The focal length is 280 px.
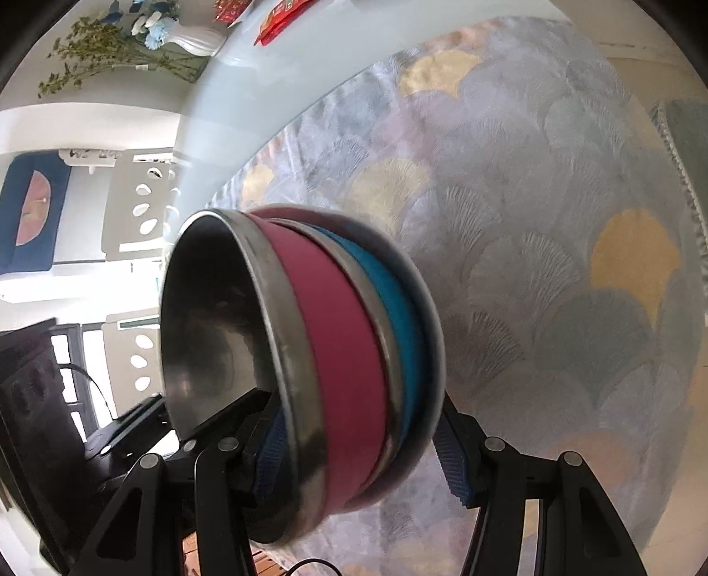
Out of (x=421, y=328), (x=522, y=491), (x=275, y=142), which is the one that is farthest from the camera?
(x=275, y=142)

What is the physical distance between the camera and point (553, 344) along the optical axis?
0.097 metres

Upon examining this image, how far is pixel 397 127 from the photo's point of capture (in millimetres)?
147

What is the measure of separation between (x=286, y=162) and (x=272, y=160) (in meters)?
0.033

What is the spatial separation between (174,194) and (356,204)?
55.5cm

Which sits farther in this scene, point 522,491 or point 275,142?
point 275,142

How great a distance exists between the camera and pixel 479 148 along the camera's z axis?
4.66 inches

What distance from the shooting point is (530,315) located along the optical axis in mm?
105

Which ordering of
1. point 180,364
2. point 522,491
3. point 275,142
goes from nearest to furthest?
point 522,491, point 180,364, point 275,142

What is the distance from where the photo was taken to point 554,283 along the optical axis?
0.098m

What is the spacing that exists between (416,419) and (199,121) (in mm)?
651

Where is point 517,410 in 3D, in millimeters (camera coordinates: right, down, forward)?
(76, 55, 105)

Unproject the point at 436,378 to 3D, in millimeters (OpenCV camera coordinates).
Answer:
(28, 30, 88)

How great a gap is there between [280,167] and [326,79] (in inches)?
4.06

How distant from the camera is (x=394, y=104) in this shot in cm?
14.8

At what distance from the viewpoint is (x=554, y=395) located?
0.094 meters

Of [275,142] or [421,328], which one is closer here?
[421,328]

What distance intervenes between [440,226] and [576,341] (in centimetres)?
8.5

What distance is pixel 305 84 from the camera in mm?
237

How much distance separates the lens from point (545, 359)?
0.325ft

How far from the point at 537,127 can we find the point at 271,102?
294 millimetres

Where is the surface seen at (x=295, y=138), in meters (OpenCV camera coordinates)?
(-0.051, -0.132, 0.218)
